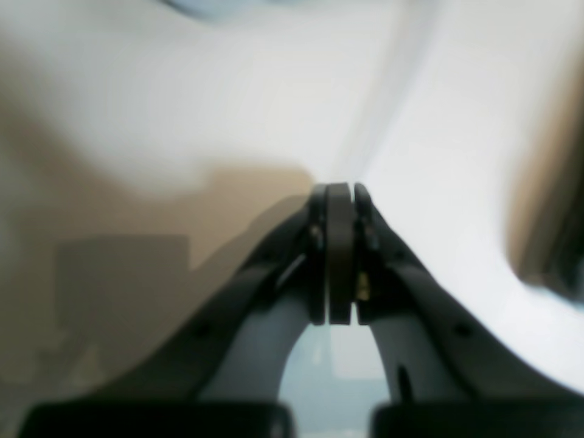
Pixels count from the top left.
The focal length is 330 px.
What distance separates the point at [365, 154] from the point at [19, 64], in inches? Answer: 5.8
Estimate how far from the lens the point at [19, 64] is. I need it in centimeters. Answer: 15.2
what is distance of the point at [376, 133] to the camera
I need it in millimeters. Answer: 137
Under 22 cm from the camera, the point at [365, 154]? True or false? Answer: True.
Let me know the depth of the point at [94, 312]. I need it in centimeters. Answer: 14.4
